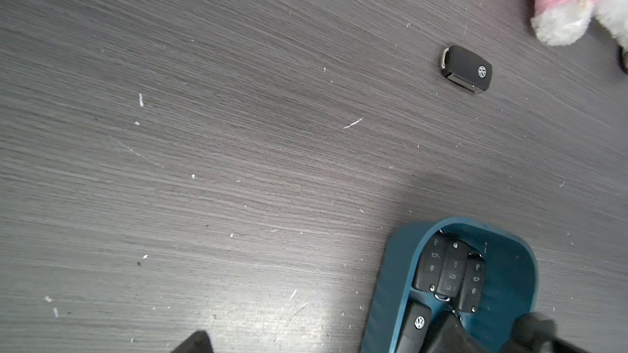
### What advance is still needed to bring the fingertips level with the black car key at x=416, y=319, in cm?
Approximately 12.1 centimeters.

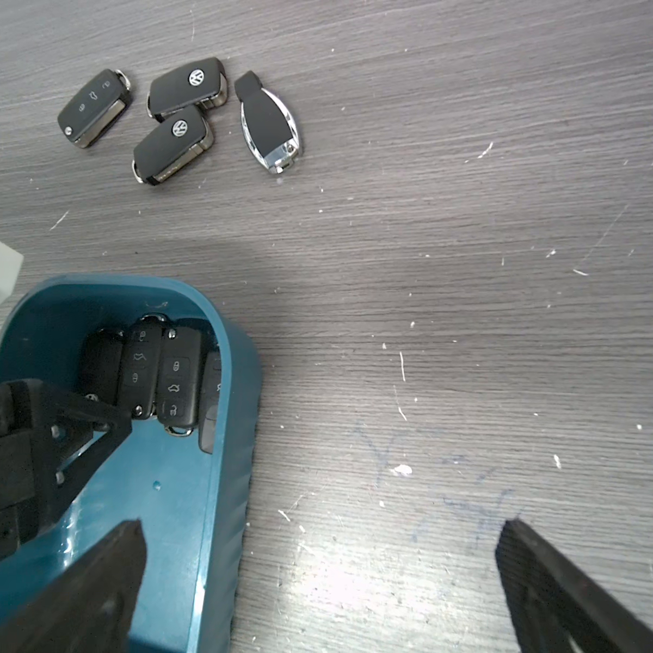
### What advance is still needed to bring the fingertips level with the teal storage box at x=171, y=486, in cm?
Approximately 11.6 centimeters.

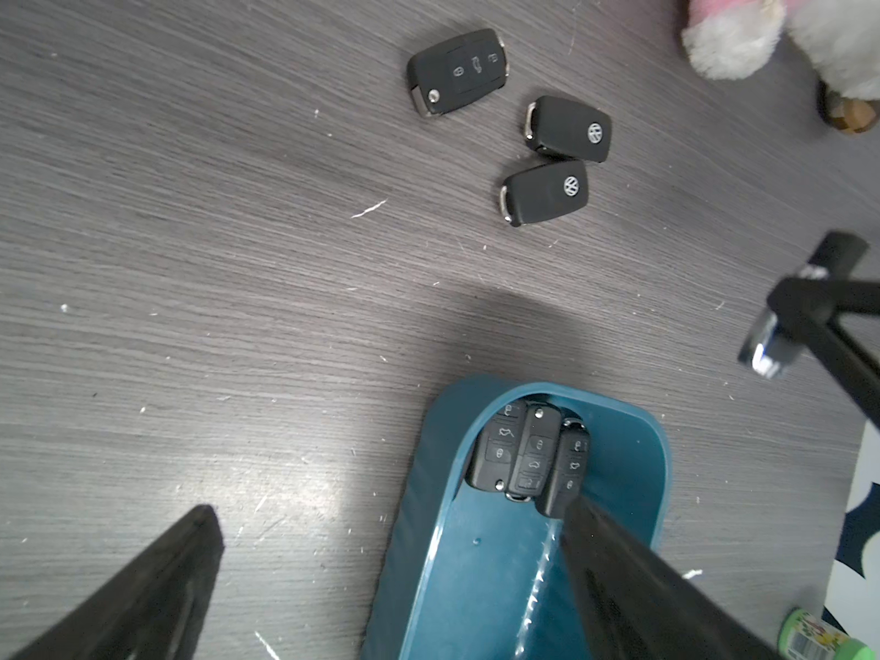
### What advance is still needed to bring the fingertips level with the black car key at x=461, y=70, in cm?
Approximately 19.3 centimeters.

